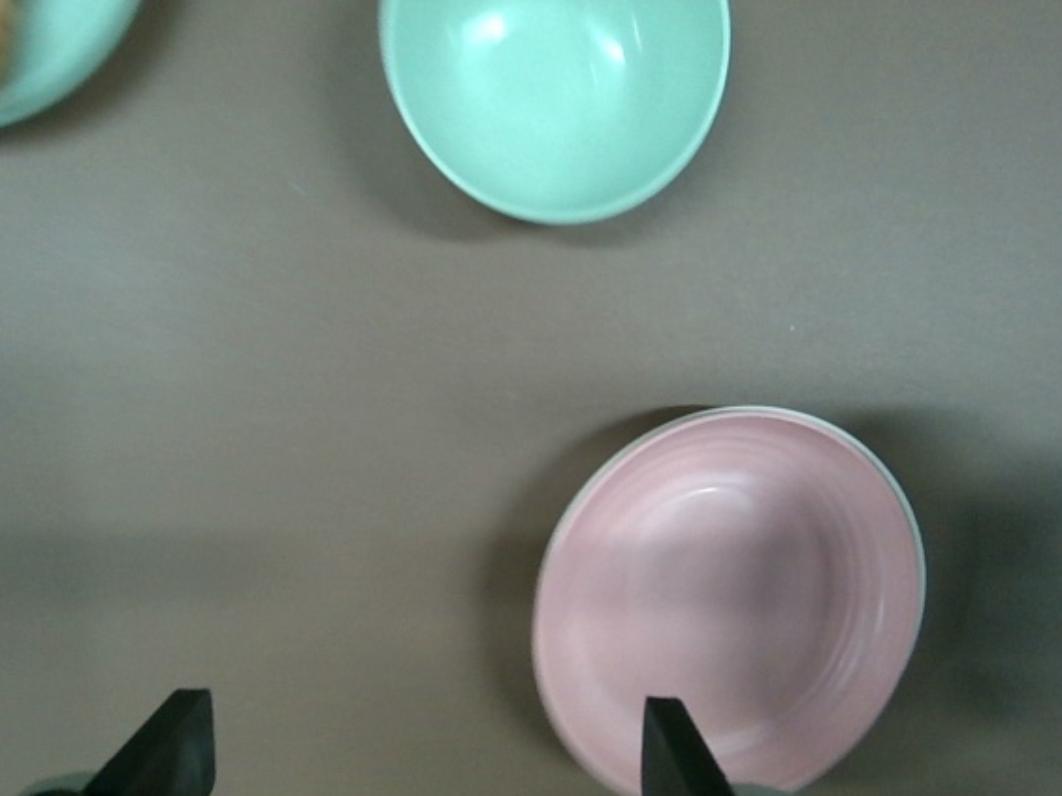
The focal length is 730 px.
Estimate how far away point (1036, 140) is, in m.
0.354
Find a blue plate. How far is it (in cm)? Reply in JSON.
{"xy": [64, 38], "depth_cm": 29.4}
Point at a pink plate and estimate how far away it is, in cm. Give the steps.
Position in the image: (735, 573)
Edge pixels: (534, 612), (924, 589)
Size in the image = √((924 − 534)² + (612 − 589)²) = 391 px
Physical size ≈ 19.3 cm
Distance from the camera = focal length × physical size ÷ size in the image = 730 × 19.3 ÷ 391 = 36.0 cm
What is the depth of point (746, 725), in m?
0.371
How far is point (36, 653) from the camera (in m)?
0.348
